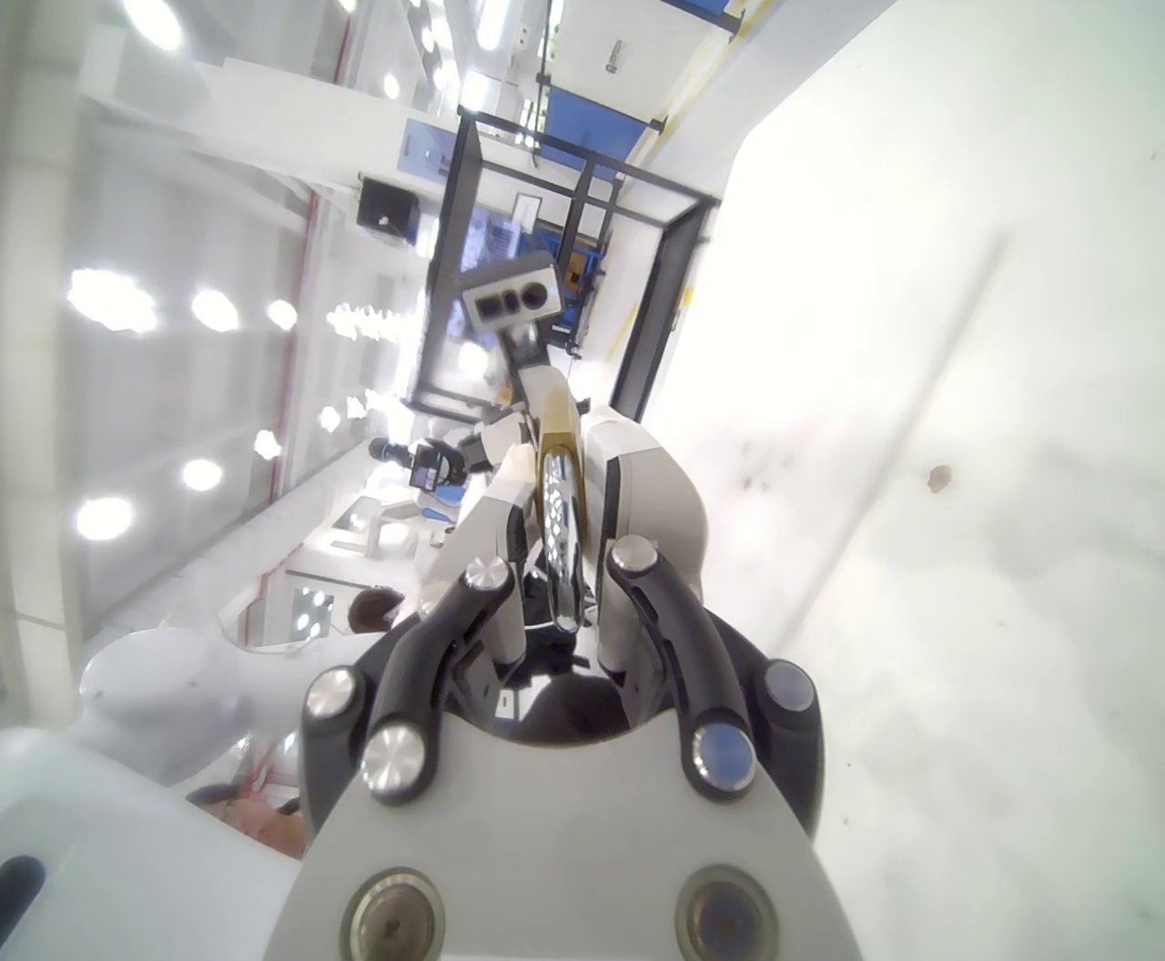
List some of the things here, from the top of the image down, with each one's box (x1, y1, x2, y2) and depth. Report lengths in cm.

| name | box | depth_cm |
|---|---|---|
| black metal frame | [405, 108, 719, 423] | 136.2 |
| black speaker box | [357, 177, 420, 245] | 396.9 |
| small brown fragment | [927, 465, 953, 493] | 21.0 |

